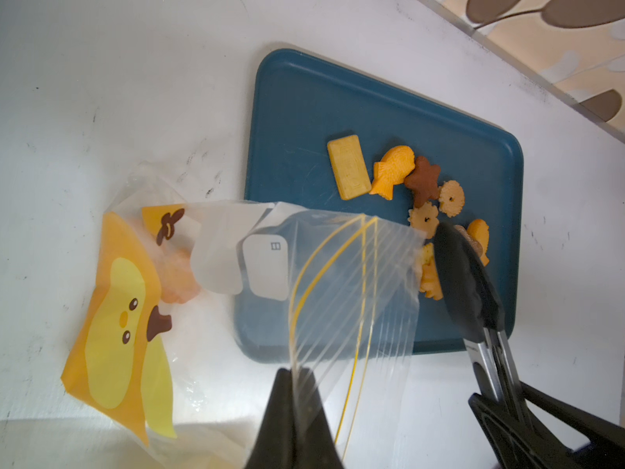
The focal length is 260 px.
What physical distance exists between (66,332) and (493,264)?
0.461 metres

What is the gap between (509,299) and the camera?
377 millimetres

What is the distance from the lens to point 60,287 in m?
0.177

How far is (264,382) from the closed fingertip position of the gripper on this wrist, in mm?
159

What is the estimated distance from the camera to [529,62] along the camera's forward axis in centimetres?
41.6

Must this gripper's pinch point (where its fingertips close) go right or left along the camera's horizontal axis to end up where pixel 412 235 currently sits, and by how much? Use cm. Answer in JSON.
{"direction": "right", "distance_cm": 11.7}

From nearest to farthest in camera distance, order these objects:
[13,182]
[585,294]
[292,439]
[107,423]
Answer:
[292,439]
[13,182]
[107,423]
[585,294]

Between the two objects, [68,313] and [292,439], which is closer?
[292,439]

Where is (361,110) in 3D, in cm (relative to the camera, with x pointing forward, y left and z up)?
(28.0, -5.1, 12.3)

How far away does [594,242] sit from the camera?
18.94 inches

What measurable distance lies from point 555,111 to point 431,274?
1.167 feet

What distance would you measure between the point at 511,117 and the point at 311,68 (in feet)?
1.022

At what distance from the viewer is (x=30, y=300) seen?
0.169 metres

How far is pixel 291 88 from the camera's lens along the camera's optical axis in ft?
0.814

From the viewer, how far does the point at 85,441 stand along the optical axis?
183 millimetres

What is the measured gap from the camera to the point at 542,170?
41.8 centimetres

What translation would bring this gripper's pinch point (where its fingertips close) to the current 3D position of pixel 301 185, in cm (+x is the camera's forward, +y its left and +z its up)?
(15.5, 0.5, 9.3)

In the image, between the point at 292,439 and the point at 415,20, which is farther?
the point at 415,20

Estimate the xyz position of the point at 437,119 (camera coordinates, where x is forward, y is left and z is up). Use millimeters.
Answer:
(324, -148, 129)

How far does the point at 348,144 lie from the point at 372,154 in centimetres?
3.7

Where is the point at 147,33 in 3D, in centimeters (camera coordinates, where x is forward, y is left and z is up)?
(19.9, 13.2, 15.0)

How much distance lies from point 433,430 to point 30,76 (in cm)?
49.8

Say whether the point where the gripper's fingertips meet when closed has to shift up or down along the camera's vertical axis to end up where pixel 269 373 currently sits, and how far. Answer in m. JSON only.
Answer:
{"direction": "down", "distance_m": 0.066}

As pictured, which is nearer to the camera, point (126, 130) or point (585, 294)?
point (126, 130)

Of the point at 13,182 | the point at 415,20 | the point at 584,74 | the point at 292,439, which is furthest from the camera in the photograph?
the point at 584,74

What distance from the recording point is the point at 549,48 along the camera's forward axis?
0.393m

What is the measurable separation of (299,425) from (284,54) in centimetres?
26.6
